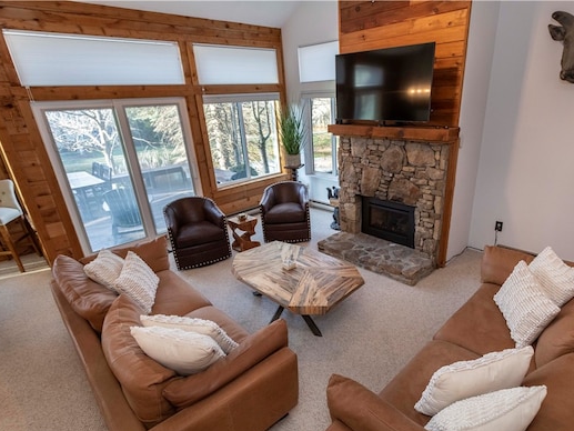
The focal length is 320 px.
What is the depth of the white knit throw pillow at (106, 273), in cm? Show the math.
Endpoints: (83, 269), (116, 287)
Real size: about 27.2 cm
Size in the image = sqrt((116 - 83)^2 + (287 - 269)^2) = 38 px
Depth = focal length * real size / size in the image = 320 * 27.2 / 38 = 229.1 cm
